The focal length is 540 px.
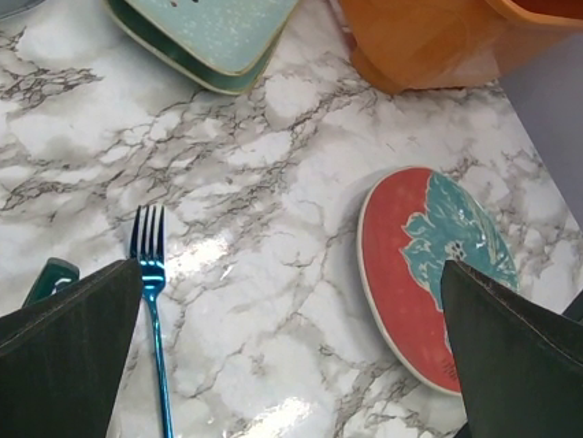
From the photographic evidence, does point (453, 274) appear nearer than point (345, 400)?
Yes

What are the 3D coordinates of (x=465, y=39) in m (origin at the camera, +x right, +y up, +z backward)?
(0.156, 0.161, -0.467)

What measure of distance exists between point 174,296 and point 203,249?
41mm

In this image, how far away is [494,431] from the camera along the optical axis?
0.11 metres

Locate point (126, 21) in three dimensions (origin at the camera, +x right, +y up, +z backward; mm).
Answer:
(-118, 141, -383)

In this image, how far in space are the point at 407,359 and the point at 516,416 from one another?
0.34 meters

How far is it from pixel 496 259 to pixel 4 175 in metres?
0.45

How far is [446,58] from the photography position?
495mm

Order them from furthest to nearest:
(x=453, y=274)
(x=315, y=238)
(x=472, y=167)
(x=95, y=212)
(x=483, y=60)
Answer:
(x=472, y=167) > (x=483, y=60) > (x=315, y=238) > (x=95, y=212) > (x=453, y=274)

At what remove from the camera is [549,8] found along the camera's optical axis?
60.6 cm

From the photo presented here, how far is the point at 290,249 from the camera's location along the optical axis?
43.1 cm

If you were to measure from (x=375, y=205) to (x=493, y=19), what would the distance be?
0.19m

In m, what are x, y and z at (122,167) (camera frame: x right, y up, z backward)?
(-0.117, 0.036, -0.375)

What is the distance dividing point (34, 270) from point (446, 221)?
0.37 metres

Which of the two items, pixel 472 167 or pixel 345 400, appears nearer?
pixel 345 400

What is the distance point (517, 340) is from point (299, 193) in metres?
0.37

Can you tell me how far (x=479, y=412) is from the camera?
117 mm

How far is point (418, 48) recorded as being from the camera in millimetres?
495

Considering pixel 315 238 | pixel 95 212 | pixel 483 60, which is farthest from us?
pixel 483 60

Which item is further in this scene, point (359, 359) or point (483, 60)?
point (483, 60)

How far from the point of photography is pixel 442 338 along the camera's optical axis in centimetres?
47.4

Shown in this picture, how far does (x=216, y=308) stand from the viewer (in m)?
0.38

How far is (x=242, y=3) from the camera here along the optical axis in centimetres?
46.1
